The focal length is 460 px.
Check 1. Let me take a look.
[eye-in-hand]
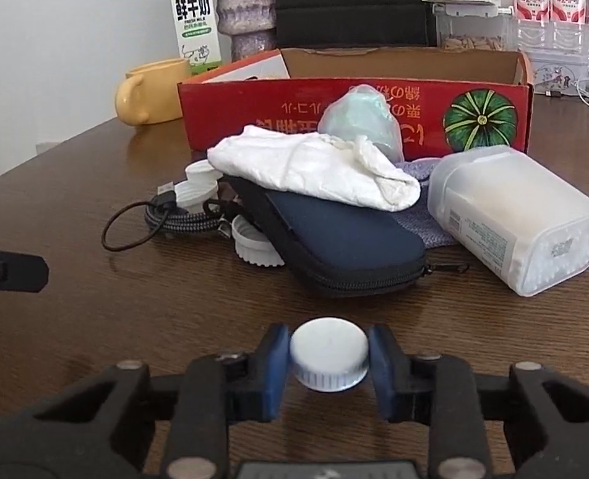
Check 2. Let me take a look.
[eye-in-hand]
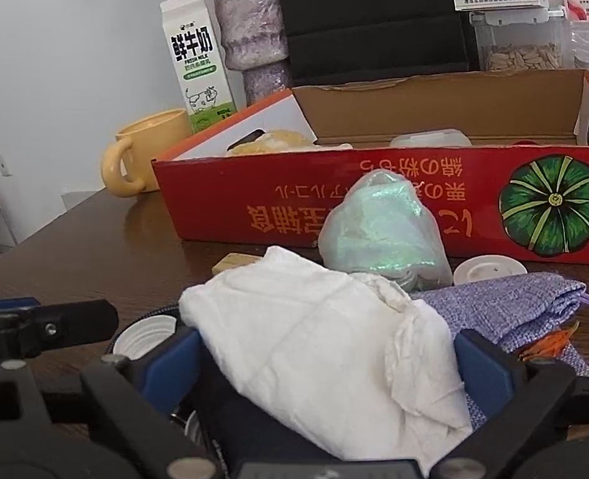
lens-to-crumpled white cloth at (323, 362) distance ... 12.2 centimeters
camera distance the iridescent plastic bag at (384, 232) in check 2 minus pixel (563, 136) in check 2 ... -18.4 centimeters
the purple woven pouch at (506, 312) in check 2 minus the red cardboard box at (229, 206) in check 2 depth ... -17.5 centimeters
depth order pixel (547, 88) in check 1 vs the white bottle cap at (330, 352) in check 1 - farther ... Pixel (547, 88) in check 1
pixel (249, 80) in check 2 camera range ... 68.4 centimeters
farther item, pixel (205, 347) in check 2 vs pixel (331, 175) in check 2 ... Pixel (331, 175) in check 2
